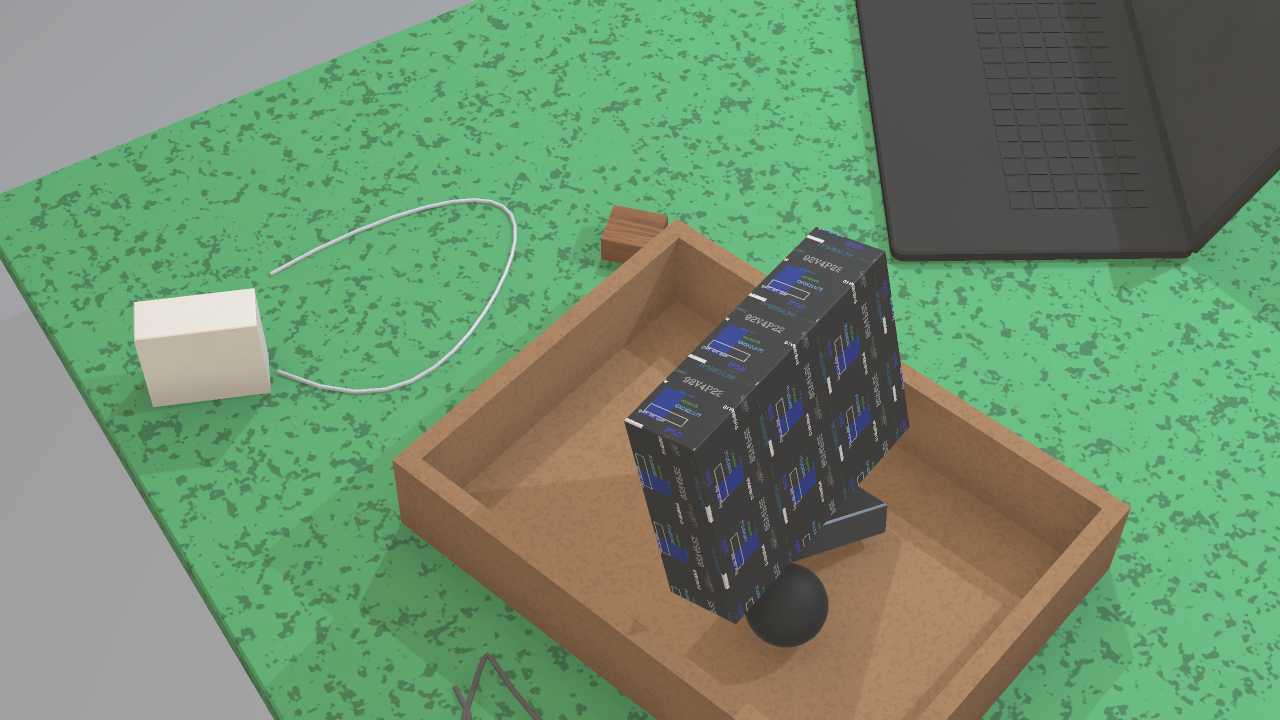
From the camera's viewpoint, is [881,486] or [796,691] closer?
[796,691]

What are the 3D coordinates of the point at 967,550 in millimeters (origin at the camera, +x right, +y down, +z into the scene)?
(230, 134, 1408)

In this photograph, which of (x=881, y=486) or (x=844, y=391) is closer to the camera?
(x=844, y=391)

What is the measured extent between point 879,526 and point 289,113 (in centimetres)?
63.2

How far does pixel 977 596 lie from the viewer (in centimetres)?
138.5

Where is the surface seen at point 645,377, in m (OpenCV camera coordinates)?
(0.004, 0.013, 1.503)

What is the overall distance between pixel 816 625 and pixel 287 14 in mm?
1818

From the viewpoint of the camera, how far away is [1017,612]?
1.29 metres

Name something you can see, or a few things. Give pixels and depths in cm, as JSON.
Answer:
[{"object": "ball", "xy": [790, 608], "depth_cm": 131.7}]

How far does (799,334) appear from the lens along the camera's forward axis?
1.25 metres

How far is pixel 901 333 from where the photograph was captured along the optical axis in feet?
5.04

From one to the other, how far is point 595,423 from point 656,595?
0.15 m

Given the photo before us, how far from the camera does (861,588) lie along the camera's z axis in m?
1.39

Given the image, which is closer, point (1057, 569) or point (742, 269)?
point (1057, 569)

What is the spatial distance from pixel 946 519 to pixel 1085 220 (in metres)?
0.32

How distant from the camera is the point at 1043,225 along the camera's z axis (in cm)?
159.4

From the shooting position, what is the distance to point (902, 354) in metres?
1.52

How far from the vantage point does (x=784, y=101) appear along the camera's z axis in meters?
1.70
